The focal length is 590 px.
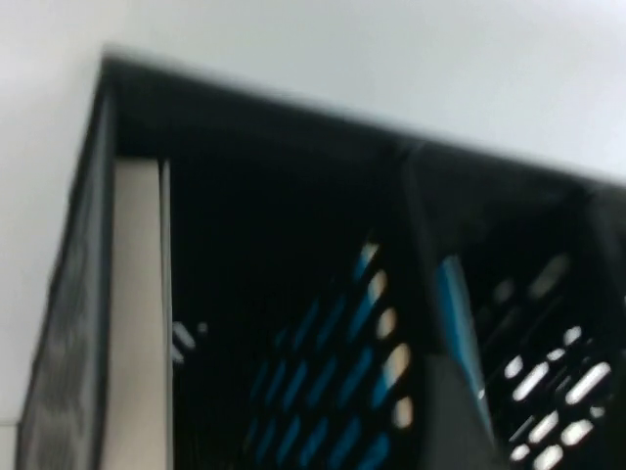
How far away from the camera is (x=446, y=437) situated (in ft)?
0.260

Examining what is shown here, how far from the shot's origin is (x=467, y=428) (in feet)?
0.274
